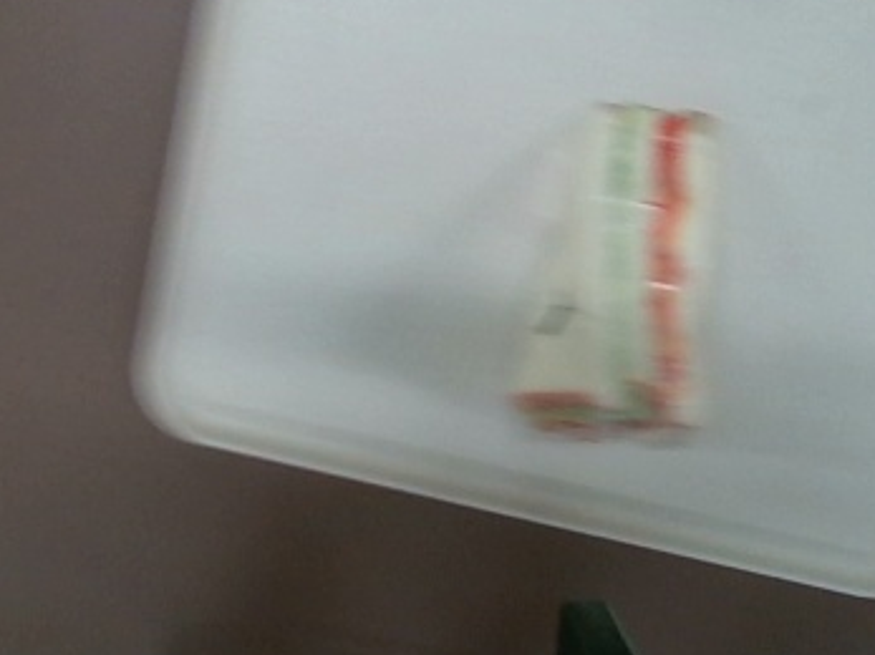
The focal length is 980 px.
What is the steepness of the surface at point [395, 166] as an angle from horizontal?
approximately 0°

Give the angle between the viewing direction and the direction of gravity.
approximately 15°

